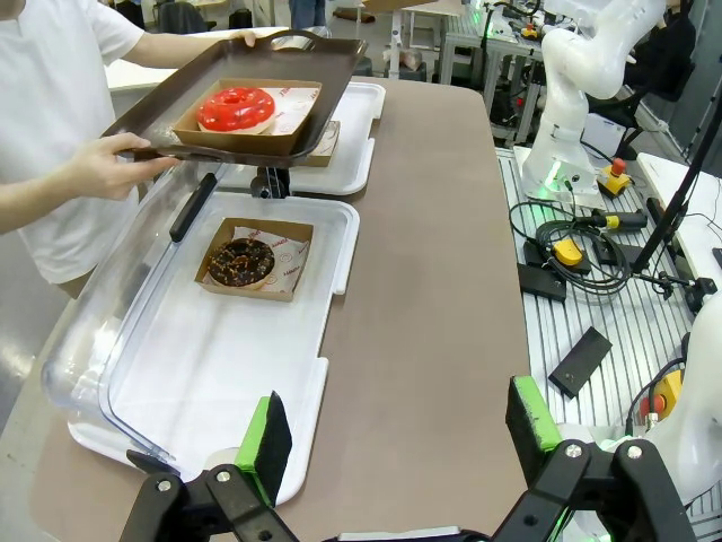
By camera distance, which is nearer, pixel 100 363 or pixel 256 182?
pixel 100 363

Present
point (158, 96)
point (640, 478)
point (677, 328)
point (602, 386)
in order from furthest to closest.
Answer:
point (677, 328), point (602, 386), point (158, 96), point (640, 478)

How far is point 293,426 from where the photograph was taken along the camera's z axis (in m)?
0.420

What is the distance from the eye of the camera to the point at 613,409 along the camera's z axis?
0.580 m

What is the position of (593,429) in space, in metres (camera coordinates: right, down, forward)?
(0.376, 0.246, 0.551)

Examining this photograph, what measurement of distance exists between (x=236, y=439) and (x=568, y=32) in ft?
3.406

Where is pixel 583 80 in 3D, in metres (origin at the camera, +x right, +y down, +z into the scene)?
(0.477, -0.417, 0.711)

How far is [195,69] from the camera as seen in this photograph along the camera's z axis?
0.587m

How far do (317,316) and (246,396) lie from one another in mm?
136

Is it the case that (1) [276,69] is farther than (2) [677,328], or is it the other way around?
(2) [677,328]

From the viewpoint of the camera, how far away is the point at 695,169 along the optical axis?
492mm

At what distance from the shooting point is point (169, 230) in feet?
1.176

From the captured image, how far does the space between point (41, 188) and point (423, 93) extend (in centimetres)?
89.9

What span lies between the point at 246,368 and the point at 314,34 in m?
0.584

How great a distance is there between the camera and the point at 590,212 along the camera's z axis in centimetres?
90.9

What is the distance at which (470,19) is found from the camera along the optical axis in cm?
212.4

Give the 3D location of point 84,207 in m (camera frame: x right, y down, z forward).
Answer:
(-0.482, -0.121, 0.594)

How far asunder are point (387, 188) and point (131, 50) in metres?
0.570

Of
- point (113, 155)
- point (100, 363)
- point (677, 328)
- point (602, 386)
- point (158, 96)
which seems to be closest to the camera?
point (100, 363)

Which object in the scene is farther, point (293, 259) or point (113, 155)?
point (293, 259)

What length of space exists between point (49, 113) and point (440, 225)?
658mm

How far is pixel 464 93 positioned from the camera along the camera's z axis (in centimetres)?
100.4

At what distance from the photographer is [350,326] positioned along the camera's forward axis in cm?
52.2
